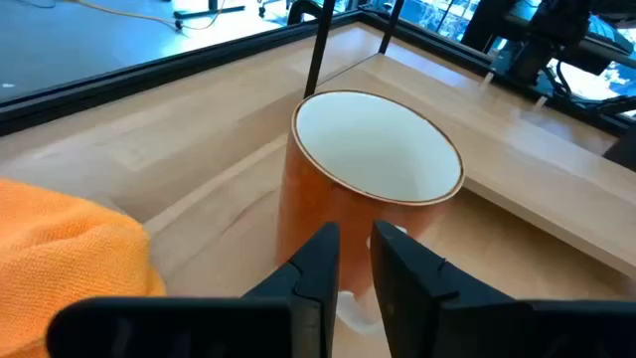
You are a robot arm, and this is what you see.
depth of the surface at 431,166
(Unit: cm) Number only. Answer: 17.7
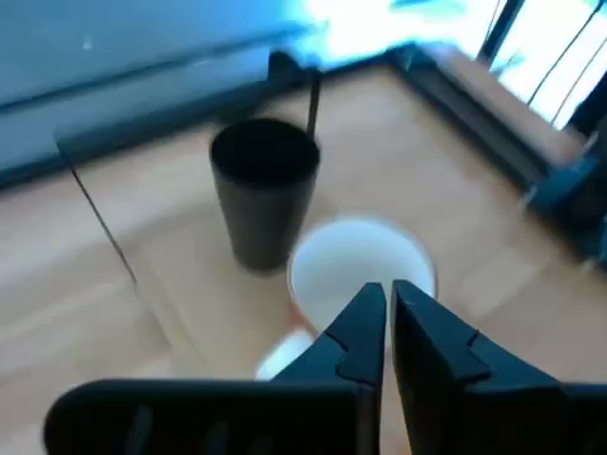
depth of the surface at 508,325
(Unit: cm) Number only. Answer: 41.4
